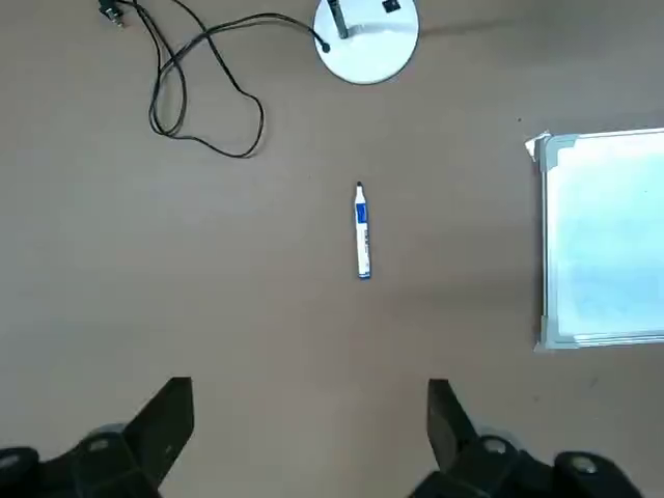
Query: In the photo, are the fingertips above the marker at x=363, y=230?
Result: no
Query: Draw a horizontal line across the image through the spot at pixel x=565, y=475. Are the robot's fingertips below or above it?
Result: above
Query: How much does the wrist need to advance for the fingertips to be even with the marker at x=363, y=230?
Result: 41.7 cm
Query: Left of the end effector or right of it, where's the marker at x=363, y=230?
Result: right
